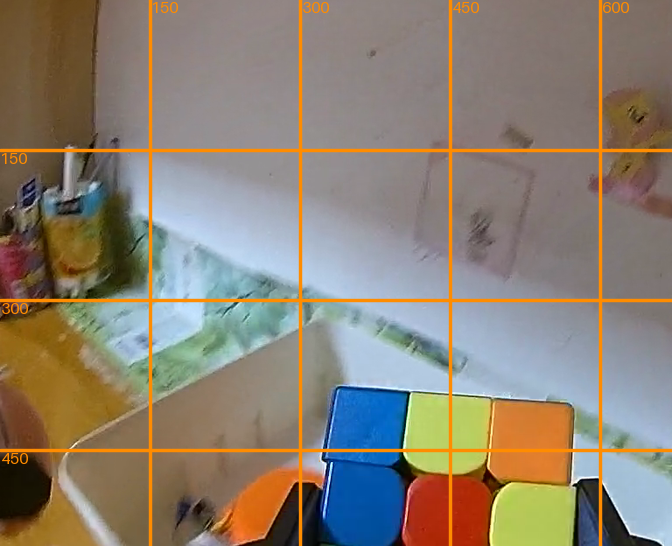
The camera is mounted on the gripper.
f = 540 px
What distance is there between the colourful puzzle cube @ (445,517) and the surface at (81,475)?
26.0 cm
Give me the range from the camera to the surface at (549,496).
9.6 cm
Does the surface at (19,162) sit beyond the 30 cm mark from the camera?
yes
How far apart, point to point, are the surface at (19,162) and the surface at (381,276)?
50.5 cm
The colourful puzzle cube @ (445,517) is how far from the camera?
9.9 cm
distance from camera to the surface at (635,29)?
22.6 cm
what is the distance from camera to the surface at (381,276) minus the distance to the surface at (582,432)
8.5 cm
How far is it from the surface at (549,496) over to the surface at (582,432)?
23.6 cm
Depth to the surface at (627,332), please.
26.9 cm
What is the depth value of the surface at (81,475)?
28.0 cm
